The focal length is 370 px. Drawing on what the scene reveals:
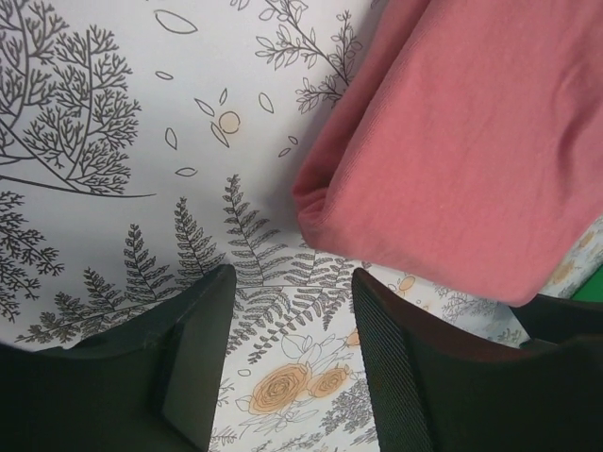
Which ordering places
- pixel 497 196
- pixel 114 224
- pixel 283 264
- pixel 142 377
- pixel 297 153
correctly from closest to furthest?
1. pixel 142 377
2. pixel 114 224
3. pixel 297 153
4. pixel 283 264
5. pixel 497 196

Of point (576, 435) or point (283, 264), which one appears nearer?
point (576, 435)

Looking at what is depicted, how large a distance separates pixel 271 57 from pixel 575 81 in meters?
0.158

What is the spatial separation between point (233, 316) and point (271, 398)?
78 millimetres

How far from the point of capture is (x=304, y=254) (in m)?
0.169

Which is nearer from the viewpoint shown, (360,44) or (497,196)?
(360,44)

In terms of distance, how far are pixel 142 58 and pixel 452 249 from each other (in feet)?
0.522

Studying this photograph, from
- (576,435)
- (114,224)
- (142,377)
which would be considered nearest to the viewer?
(576,435)

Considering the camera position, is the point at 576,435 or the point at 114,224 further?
the point at 114,224

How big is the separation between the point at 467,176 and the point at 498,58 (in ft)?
0.162

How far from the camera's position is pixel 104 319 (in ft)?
0.432

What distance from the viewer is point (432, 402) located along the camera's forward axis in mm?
64

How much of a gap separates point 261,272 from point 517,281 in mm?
190

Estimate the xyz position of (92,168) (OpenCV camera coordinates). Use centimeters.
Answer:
(-6.1, -1.7, 10.6)

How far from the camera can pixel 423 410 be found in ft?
0.225

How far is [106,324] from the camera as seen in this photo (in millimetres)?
133

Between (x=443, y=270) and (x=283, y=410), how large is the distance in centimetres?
13.0

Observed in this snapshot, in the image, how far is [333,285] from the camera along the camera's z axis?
0.627 ft

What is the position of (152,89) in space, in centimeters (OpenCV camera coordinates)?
(-4.2, -3.9, 10.4)

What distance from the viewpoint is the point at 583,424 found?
3.6 centimetres

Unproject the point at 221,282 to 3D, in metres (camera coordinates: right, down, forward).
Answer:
(-0.028, 0.020, 0.129)

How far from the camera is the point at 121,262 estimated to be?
124 millimetres

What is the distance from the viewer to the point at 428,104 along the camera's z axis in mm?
131
